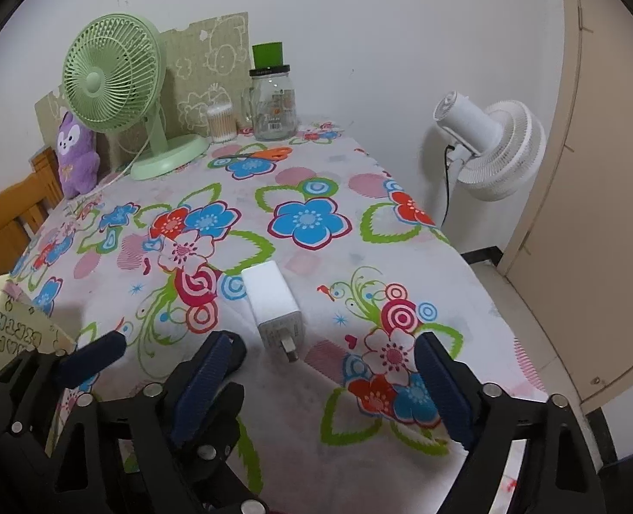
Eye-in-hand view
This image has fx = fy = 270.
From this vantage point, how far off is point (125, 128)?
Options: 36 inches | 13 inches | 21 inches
13 inches
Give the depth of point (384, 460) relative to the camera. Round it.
4 inches
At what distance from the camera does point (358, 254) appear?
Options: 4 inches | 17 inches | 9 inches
9 inches
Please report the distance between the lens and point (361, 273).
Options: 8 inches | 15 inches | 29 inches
8 inches
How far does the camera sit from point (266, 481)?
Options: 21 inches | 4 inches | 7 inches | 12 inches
4 inches
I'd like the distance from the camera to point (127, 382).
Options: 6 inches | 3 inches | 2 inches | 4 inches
6 inches
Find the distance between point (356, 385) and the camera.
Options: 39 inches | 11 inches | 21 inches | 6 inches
6 inches
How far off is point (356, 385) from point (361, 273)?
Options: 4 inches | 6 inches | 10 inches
4 inches
